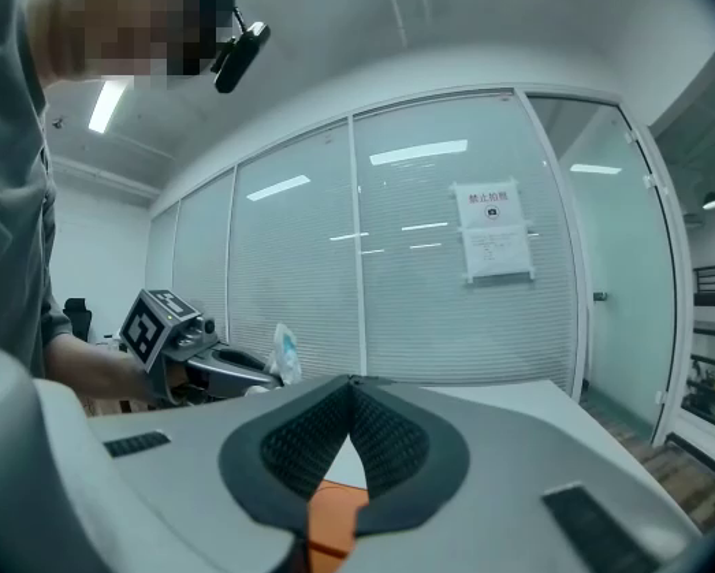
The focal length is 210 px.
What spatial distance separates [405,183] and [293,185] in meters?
0.74

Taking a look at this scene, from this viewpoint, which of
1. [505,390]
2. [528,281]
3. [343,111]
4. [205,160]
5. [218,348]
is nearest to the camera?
[218,348]

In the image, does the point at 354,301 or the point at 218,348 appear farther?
the point at 354,301

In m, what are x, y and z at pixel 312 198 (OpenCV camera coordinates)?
(-0.280, -0.545, 1.193)

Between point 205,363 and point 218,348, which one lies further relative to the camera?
point 218,348

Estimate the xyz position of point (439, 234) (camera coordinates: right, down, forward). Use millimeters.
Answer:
(405, -251, 956)

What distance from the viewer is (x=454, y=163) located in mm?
922

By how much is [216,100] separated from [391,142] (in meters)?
2.36

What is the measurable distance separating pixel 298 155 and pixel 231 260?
3.082 ft

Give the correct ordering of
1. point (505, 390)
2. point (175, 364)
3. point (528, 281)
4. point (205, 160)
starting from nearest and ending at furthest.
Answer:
point (175, 364) → point (505, 390) → point (528, 281) → point (205, 160)

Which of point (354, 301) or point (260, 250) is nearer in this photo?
point (354, 301)

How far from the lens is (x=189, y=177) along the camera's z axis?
70.00 inches

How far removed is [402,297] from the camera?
39.88 inches

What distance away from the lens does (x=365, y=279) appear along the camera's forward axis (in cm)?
107.5

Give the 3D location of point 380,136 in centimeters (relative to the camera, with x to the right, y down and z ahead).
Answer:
(14.9, -90.4, 105.9)

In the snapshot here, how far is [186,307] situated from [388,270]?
2.992ft

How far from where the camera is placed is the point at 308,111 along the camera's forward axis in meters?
1.24

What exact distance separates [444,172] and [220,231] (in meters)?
1.71

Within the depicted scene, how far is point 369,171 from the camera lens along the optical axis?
3.533 ft

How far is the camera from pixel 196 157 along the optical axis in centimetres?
175.7

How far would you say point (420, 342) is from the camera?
980 millimetres

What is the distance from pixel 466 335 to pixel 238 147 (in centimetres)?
228.1

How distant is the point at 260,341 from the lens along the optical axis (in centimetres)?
130.8
